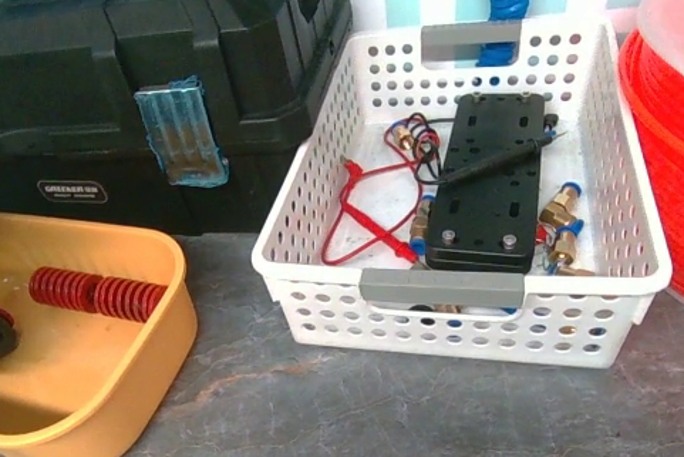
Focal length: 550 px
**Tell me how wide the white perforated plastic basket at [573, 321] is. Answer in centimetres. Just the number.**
20.1

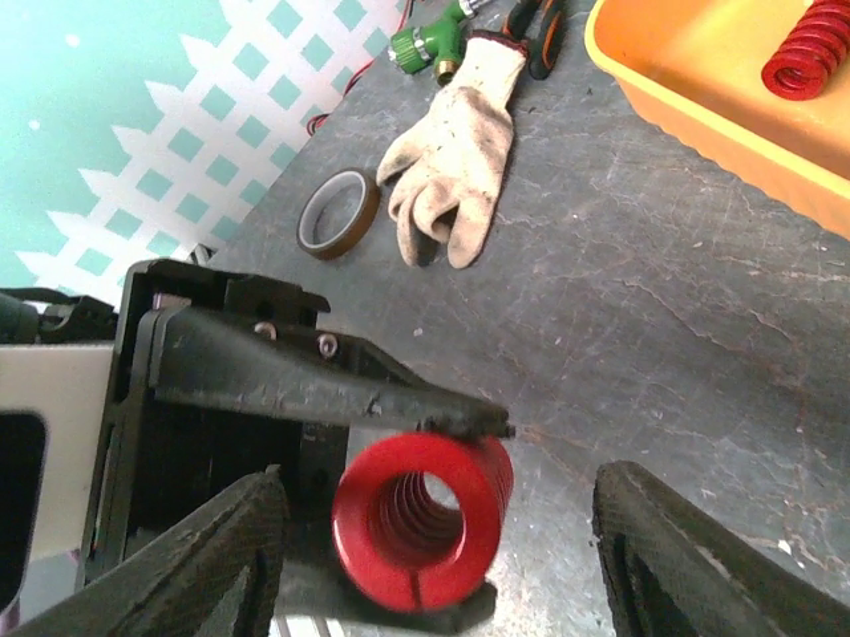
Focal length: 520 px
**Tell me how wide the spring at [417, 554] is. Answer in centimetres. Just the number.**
3.0

